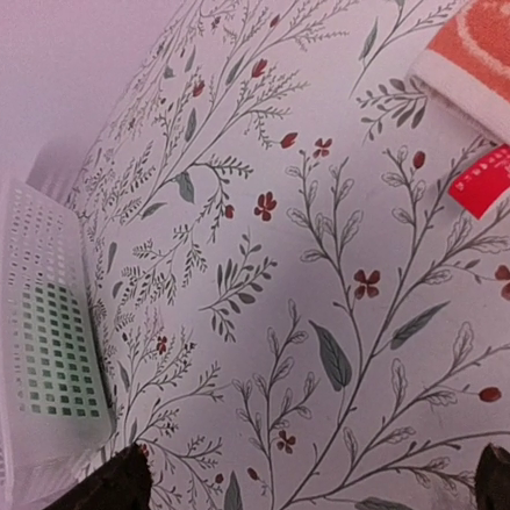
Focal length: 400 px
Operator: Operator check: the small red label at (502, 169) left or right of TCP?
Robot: right
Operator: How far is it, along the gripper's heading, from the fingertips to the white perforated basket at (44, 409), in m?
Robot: 0.109 metres in the pointing direction.
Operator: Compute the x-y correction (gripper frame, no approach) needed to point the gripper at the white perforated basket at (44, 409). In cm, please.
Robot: It's 20.1 centimetres left and 10.8 centimetres down.
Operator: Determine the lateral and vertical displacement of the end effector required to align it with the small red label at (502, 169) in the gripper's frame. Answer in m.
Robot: Shift 0.063 metres right and 0.068 metres up.
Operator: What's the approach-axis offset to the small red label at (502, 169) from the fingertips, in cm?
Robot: Close to 5.9 centimetres.
